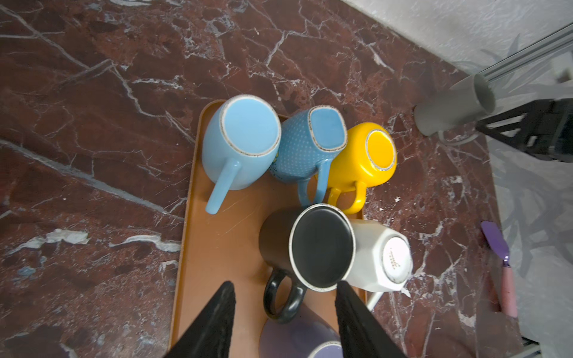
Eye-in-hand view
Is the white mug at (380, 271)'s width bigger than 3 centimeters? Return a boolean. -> True
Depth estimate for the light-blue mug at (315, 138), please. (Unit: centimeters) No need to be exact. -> 21 centimeters.
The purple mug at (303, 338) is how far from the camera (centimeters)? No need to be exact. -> 21 centimeters.
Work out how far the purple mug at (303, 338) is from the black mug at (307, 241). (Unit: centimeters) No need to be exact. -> 10 centimeters.
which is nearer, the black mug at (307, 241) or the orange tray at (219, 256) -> The black mug.
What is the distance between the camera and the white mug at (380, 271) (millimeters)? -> 208 millimeters.
